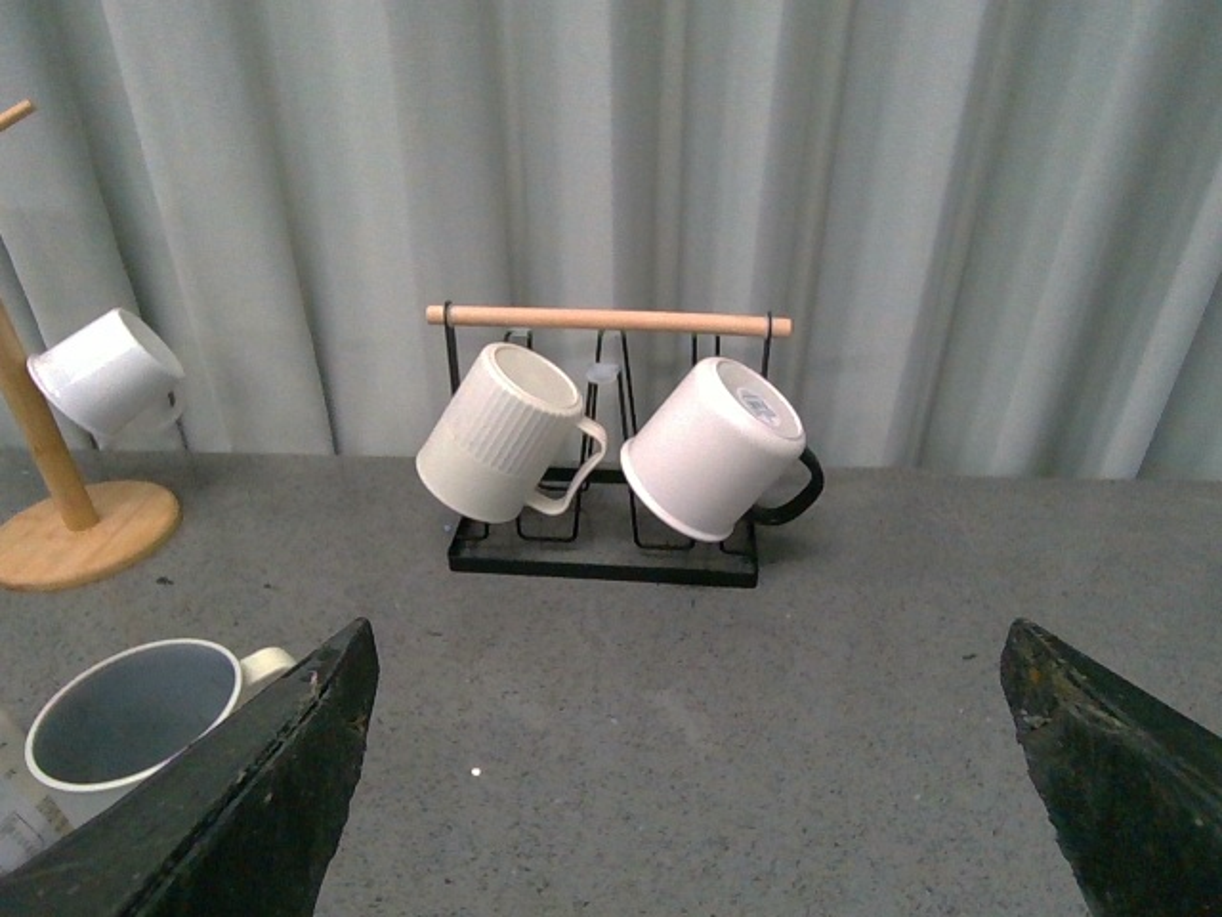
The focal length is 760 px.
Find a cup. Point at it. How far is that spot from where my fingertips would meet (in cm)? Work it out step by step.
Where the fingertips would meet: at (671, 638), depth: about 10.0 cm
Cup: at (506, 421), depth: about 47.2 cm
Ahead = object depth - fingertip depth = 47.2 - 10.0 = 37.2 cm
Right of the fingertips: about -7.3 cm
Down from the fingertips: about -5.1 cm
Straight-line distance = sqrt(ahead^2 + right^2 + down^2) = sqrt(37.2^2 + (-7.3)^2 + (-5.1)^2) = 38.3 cm
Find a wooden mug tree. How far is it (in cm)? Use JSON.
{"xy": [86, 533], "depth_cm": 58.0}
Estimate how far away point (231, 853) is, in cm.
6.7
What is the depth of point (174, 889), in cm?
6.0
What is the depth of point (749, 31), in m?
0.529
